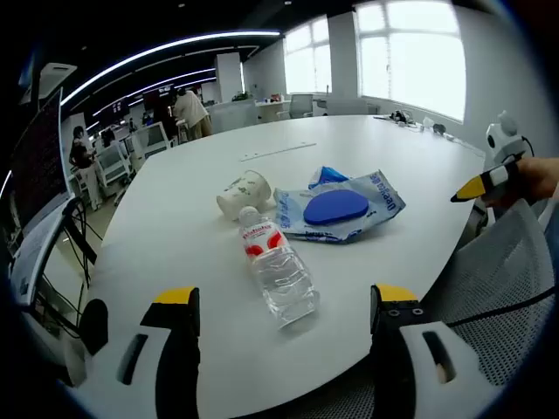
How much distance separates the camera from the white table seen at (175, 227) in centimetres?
32 centimetres
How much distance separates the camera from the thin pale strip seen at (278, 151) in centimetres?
62 centimetres
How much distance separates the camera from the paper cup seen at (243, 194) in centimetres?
30 centimetres
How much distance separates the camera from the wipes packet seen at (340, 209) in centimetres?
29 centimetres
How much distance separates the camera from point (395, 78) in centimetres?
176 centimetres
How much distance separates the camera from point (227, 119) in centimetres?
159 centimetres
